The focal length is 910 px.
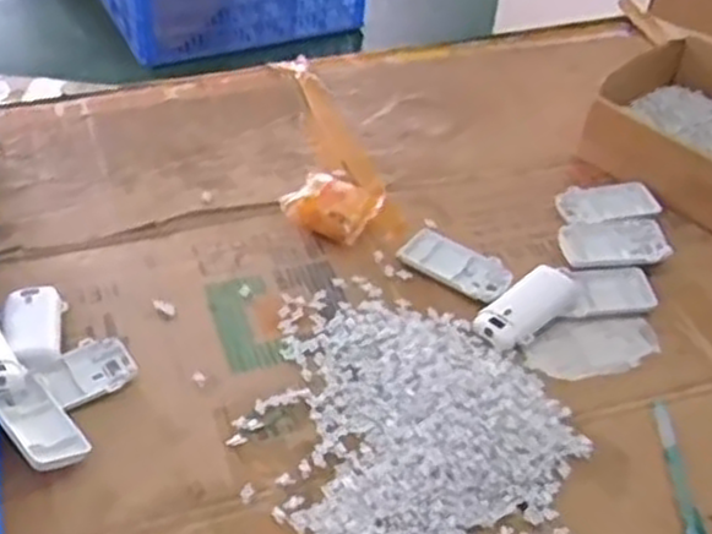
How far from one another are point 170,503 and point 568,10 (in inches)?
45.95

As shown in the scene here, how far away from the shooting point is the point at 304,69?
98.6 cm

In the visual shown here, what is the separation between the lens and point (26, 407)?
62.4 centimetres

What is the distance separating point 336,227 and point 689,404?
316 mm

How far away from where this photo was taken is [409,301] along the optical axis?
745 millimetres

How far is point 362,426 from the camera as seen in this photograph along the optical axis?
0.652 metres

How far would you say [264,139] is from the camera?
0.890 m

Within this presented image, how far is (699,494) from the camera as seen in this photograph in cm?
63.9

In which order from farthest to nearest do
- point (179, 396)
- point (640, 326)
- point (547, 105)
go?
1. point (547, 105)
2. point (640, 326)
3. point (179, 396)

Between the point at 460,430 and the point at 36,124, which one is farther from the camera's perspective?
the point at 36,124

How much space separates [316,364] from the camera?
0.693 m

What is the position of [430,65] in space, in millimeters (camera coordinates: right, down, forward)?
(81, -216, 1007)

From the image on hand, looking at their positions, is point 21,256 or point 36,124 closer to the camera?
point 21,256

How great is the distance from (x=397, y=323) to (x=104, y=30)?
5.488 feet

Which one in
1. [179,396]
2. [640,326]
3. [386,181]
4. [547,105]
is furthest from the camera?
[547,105]

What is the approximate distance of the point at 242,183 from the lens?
2.779ft

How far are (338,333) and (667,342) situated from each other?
268mm

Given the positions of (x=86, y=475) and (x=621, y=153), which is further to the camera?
(x=621, y=153)

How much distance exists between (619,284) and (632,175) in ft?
0.465

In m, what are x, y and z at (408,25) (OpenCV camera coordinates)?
(0.122, -0.561, 2.184)

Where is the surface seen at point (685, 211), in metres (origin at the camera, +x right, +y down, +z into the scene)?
(0.301, -0.049, 0.842)

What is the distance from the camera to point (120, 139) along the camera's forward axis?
0.893m

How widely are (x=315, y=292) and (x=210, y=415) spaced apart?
149 millimetres
